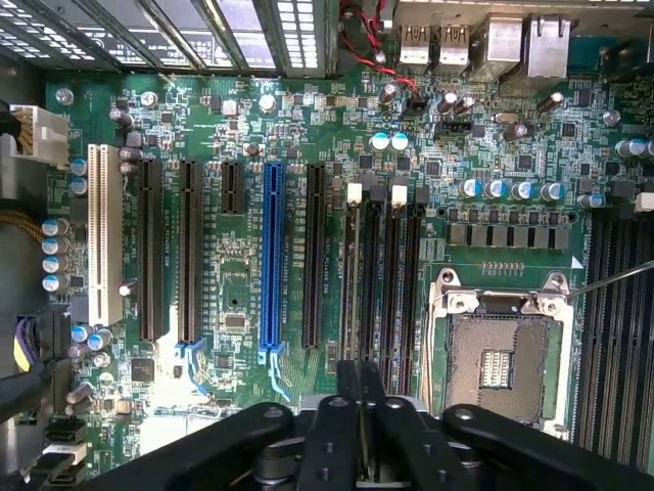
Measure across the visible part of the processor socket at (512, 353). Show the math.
True span ≈ 6.4 cm
Opposite edges: (447, 351), (570, 355)
Apparent span = √((570 - 447)² + (355 - 351)²) = 123 px
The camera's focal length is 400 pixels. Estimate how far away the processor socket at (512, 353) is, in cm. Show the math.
Depth = focal length · true span / apparent span = 400 · 6.4 / 123 = 20.8 cm
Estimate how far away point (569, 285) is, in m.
0.202
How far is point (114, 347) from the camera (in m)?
0.207
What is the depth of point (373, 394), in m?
0.119
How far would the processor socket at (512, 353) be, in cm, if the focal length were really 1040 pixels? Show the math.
Depth = focal length · true span / apparent span = 1040 · 6.4 / 123 = 54.1 cm
